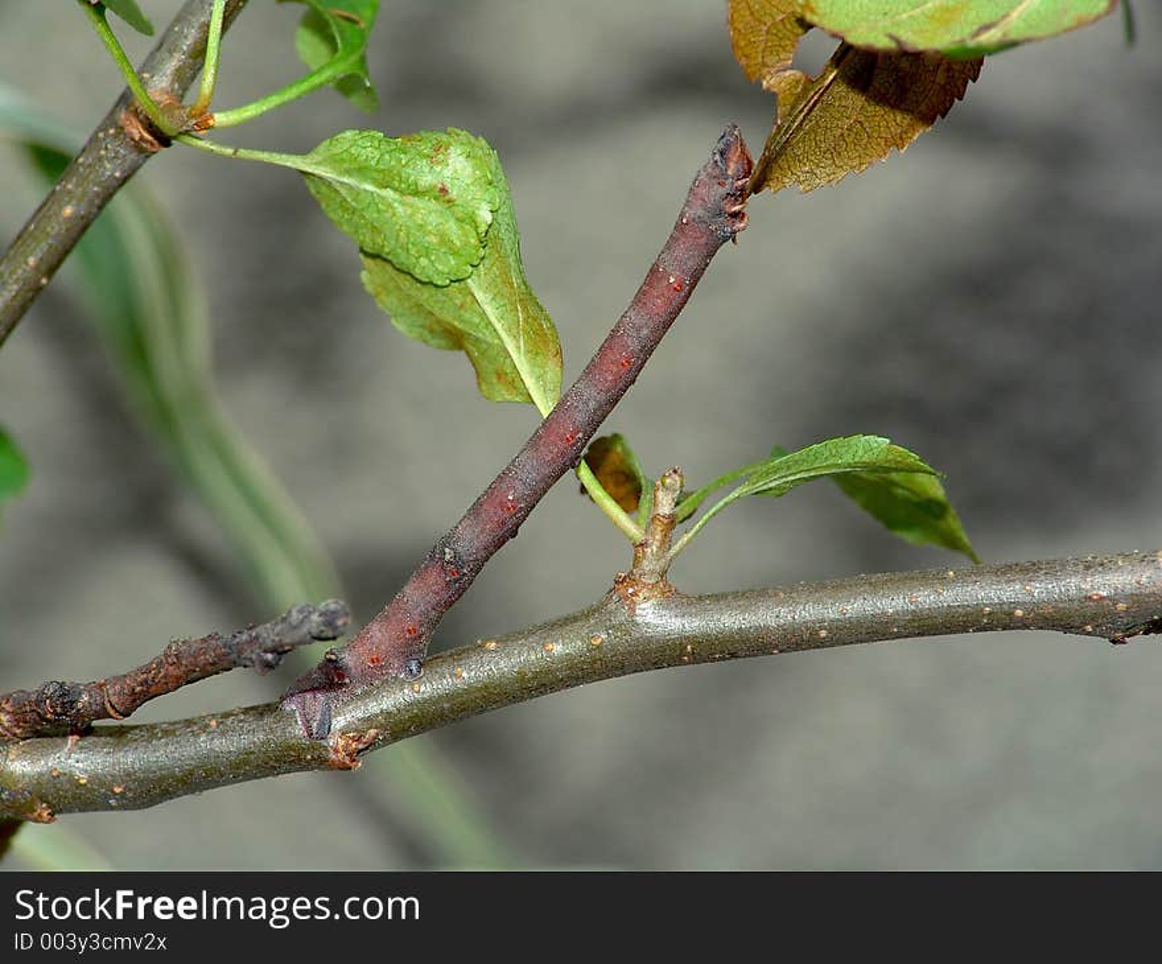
1. what is distance of the brown-tinged leaf at (857, 115) to the camera
~11.4cm
2. Looking at this photo, what's the depth of pixel (415, 692)?
~12.1cm
3. What is the Euclidean distance between the brown-tinged leaf at (857, 115) and the small green leaf cluster at (829, 460)?
~2.3cm
4. Checking: how far is the leaf stem at (283, 95) from pixel (469, 696)?
~4.3cm
5. I want to know how far the leaf stem at (283, 95) is from the camera.
~12.0cm
6. How far away does the small green leaf cluster at (829, 460) sit from the point where this was shot?
~11.7cm
7. What's the range from the camera to pixel (469, 696)?
~12.2cm
8. What depth would a depth sensor at the camera report for pixel (301, 725)?
~12.1cm
